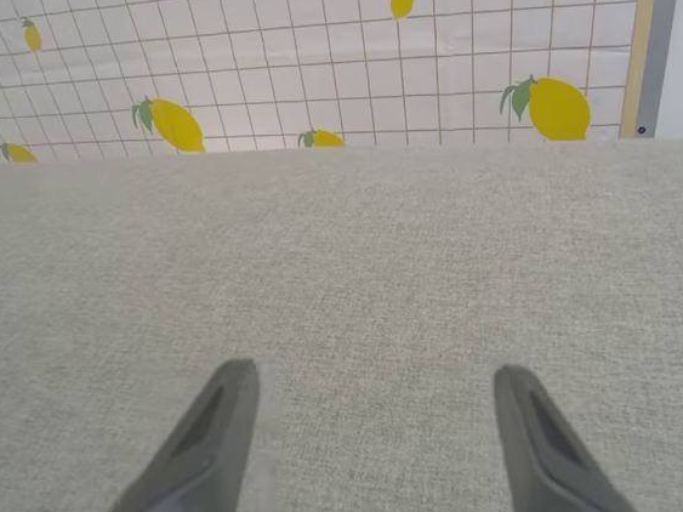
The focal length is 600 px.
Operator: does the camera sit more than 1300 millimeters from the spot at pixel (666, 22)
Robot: no
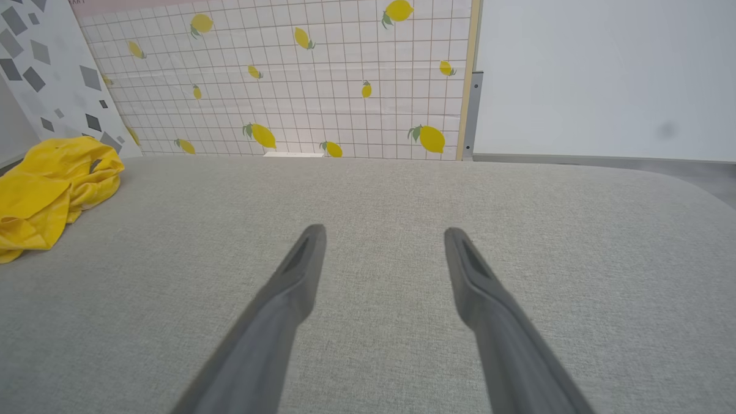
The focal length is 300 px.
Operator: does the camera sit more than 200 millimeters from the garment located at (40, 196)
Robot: yes
